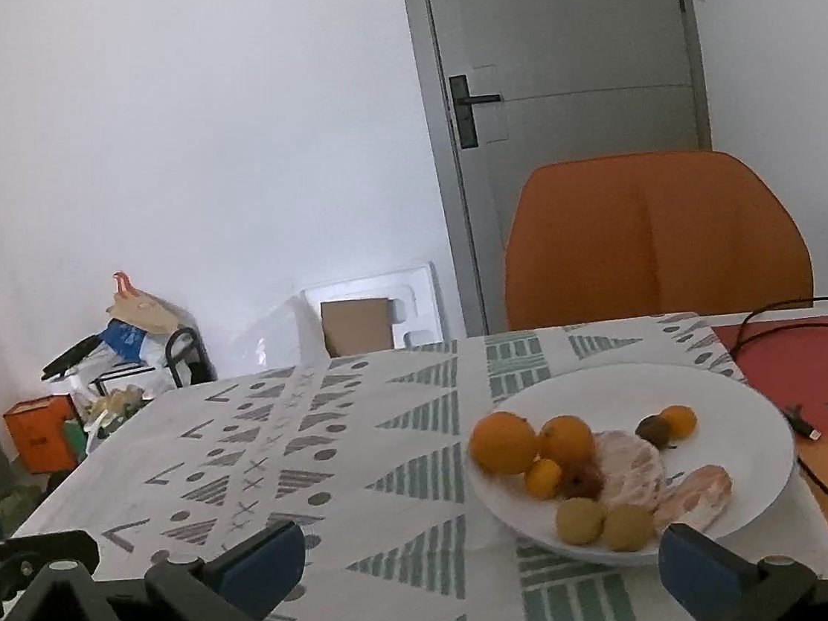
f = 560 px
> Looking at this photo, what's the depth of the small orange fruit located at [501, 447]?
33.8 centimetres.
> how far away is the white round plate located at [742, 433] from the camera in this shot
33.8 centimetres.
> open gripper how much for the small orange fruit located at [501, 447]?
4.2 centimetres.
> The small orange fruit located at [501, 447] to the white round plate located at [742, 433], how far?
16.0 centimetres.
